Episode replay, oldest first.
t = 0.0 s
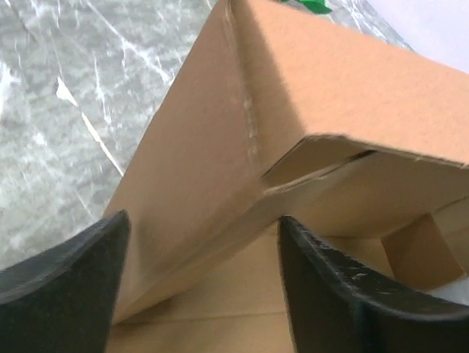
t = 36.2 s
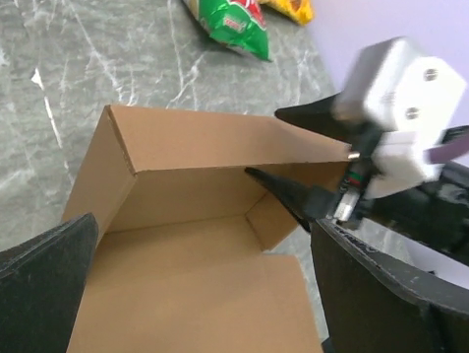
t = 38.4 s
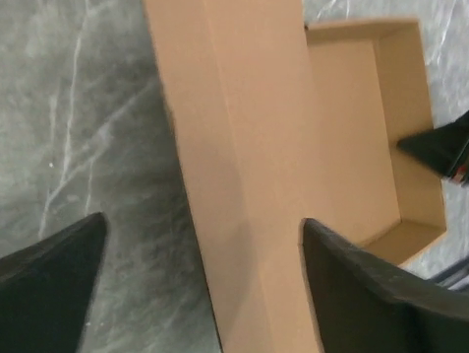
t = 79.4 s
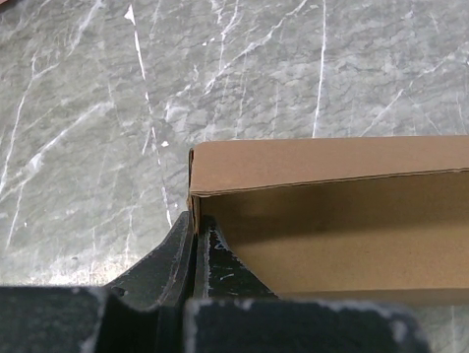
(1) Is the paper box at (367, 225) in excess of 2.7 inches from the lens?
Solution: Yes
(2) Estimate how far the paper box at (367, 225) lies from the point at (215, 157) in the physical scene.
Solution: Roughly 2.8 inches in a straight line.
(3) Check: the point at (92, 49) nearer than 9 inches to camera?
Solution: No
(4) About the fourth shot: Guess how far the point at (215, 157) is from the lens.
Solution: 5.8 inches from the camera.
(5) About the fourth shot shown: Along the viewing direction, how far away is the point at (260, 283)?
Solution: About 3.3 inches.
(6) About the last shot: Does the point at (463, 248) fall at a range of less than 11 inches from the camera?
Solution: Yes
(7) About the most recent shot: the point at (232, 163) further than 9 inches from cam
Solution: No
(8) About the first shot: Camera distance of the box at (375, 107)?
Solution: I'd say 3.9 inches.
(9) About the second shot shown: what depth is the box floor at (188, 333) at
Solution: Close to 16.0 inches.
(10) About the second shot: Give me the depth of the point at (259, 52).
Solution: It's roughly 25.1 inches from the lens.
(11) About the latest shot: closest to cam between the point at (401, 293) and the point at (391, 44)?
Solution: The point at (401, 293), by the look of it.
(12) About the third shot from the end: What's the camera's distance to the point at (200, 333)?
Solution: Maybe 16.4 inches.
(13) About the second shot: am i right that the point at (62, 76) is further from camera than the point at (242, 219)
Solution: No
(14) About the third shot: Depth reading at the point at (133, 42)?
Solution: It's about 12.4 inches away.
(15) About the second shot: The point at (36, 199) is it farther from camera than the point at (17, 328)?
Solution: Yes
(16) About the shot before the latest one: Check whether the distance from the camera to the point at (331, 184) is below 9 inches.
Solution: No
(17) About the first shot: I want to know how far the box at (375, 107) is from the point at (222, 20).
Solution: Just about 1.9 inches.
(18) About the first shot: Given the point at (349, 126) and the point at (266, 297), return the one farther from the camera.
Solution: It's the point at (266, 297).
